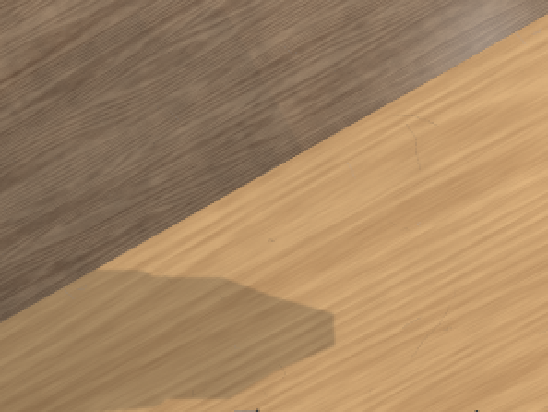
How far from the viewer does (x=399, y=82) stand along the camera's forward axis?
0.90 meters

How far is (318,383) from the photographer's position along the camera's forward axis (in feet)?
0.56

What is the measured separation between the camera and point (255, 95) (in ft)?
3.12

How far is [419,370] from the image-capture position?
163 mm

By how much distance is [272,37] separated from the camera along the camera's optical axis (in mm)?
928

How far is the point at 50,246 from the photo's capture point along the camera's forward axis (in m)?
1.07

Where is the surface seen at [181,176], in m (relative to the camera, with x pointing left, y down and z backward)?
(0.156, -0.053, -1.002)

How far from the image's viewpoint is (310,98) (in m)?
0.94

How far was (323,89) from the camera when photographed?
92.9 centimetres

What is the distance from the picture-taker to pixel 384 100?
0.91 meters

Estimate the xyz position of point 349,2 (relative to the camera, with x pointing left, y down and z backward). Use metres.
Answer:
(-0.127, -0.339, -0.894)
